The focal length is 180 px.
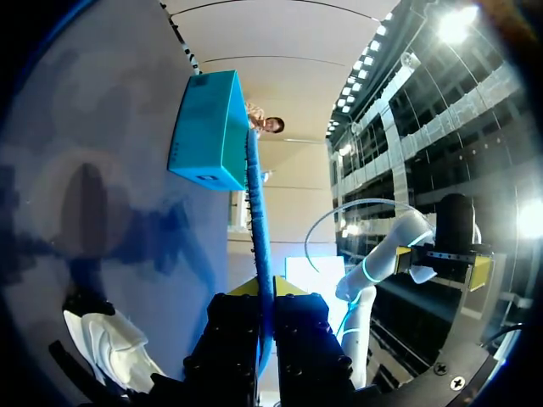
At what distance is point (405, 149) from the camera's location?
3.219 meters

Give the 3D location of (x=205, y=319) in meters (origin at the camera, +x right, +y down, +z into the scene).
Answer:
(-0.269, 0.467, 0.611)

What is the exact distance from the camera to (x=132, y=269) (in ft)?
0.810

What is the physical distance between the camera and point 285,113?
2.365 m

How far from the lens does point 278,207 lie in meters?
2.493

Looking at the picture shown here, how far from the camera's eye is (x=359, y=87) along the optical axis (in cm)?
398.8

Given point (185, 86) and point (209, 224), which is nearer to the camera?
point (185, 86)

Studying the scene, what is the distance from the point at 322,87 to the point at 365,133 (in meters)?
4.118

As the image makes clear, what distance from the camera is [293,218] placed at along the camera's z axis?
2451mm

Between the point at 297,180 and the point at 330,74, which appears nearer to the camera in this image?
the point at 330,74

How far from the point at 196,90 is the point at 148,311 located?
21.80 inches

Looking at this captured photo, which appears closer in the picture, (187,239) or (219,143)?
(219,143)

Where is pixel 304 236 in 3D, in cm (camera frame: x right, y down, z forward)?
(45.9, 39.5, 236.5)

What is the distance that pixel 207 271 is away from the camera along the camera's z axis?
67.8cm

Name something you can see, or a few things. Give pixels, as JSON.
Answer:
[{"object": "insole", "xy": [259, 230]}]

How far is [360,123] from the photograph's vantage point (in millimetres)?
4997

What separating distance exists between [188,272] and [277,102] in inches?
93.02

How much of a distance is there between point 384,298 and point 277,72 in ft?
17.624
